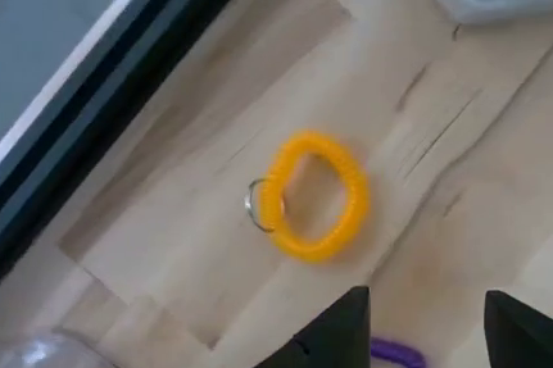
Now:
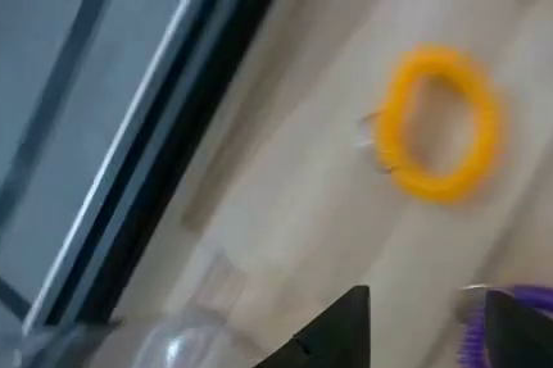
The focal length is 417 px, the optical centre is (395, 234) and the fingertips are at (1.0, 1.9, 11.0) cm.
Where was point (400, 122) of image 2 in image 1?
[283, 189]
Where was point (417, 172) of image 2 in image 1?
[293, 234]
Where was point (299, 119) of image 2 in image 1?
[191, 172]
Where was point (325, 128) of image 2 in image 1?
[215, 184]
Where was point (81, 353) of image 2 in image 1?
out of view
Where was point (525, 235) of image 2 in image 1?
[377, 295]
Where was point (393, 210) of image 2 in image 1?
[267, 265]
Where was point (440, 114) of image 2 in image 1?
[318, 188]
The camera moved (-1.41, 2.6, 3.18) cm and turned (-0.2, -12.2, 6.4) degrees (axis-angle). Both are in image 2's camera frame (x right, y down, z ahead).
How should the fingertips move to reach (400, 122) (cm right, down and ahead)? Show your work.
Same point in image 1: (283, 189)
Lens distortion: small
With the camera's turn undone = (283, 189) rotated by (0.2, 12.2, -6.4) degrees = (370, 197)
Disparity in y = 197 - 122 = 75 px
Pixels from centre = 197 - 234 = -37 px
Depth = (focal length * move down - pixels from centre * move ahead) / disparity = (417 * 2.6 - (-37) * 3.18) / 75 = (1084.2 - (-117.66)) / 75 = 1201.86 / 75 = 16.0 cm
Right of the camera = (x - centre x) * depth / focal length = (400 - 395) * 16.0 / 417 = 0.2 cm
Down from the camera = (y - centre y) * depth / focal length = (122 - 234) * 16.0 / 417 = -4.3 cm
From the fingertips = (right, down, depth) - fingertips = (0.2, -4.3, 16.0) - (1.0, 1.9, 11.0) = (-0.8, -6.2, 5.0) cm
Between the fingers? no
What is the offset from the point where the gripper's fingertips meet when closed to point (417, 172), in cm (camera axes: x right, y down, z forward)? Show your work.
Same point in image 1: (293, 234)
Lens distortion: small
With the camera's turn undone = (293, 234) rotated by (0.2, 12.2, -6.4) degrees = (384, 239)
Disparity in y = 239 - 172 = 67 px
Pixels from centre = 239 - 234 = 5 px
Depth = (focal length * move down - pixels from centre * move ahead) / disparity = (417 * 2.6 - 5 * 3.18) / 67 = (1084.2 - 15.9) / 67 = 1068.3 / 67 = 15.9 cm
Right of the camera = (x - centre x) * depth / focal length = (417 - 395) * 15.9 / 417 = 0.8 cm
Down from the camera = (y - centre y) * depth / focal length = (172 - 234) * 15.9 / 417 = -2.4 cm
From the fingertips = (right, down, depth) - fingertips = (0.8, -2.4, 15.9) - (1.0, 1.9, 11.0) = (-0.2, -4.3, 4.9) cm
Between the fingers? no
